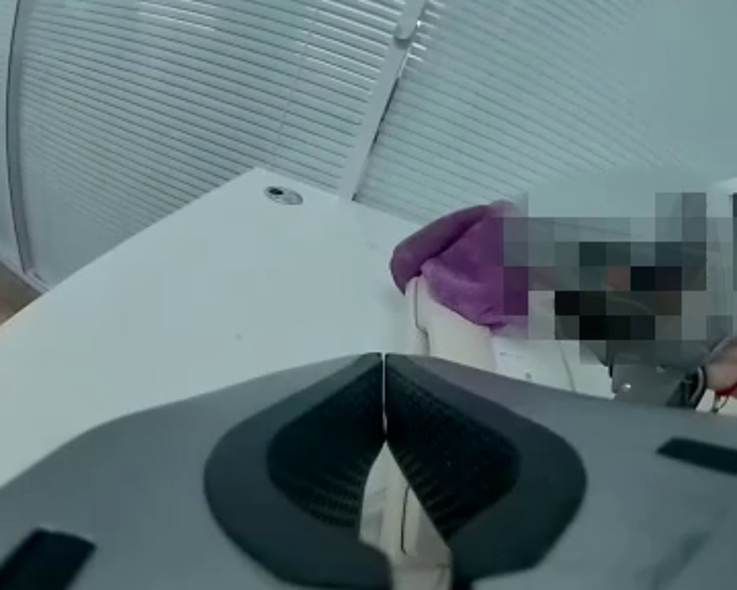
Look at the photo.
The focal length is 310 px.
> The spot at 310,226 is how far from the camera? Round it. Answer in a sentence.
In this image, the depth of the spot at 310,226 is roughly 0.46 meters.
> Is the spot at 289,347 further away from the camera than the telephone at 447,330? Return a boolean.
true
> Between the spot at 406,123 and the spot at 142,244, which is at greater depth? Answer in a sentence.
Between the spot at 142,244 and the spot at 406,123, the one that lies farther from the camera is the spot at 406,123.
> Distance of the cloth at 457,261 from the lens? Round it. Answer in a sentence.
Along the camera's viewing axis, the cloth at 457,261 is 0.24 meters out.
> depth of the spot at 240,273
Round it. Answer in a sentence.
The depth of the spot at 240,273 is 0.32 meters.
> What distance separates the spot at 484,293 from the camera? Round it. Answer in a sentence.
Relative to the camera, the spot at 484,293 sits at a depth of 0.22 meters.
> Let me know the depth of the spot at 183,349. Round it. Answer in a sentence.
Seen from the camera, the spot at 183,349 lies at a depth of 0.23 meters.
